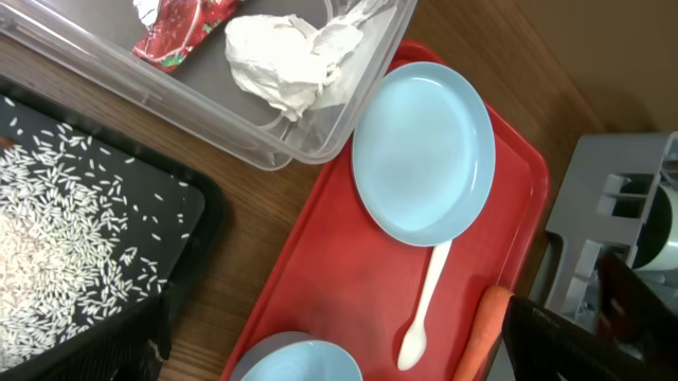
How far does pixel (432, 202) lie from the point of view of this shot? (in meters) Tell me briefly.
From the viewpoint of this photo, pixel (432, 202) is 0.372m away.
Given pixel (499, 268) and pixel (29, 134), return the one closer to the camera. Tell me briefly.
Out of pixel (499, 268) and pixel (29, 134), closest to the camera is pixel (29, 134).
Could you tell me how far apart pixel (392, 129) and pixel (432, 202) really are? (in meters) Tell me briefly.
The distance of pixel (392, 129) from pixel (432, 202) is about 0.092m.
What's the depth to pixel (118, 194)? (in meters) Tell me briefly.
The distance from the camera to pixel (118, 194) is 0.246m.
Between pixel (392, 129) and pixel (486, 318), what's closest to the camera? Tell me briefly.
For pixel (392, 129) versus pixel (486, 318), closer to the camera is pixel (392, 129).
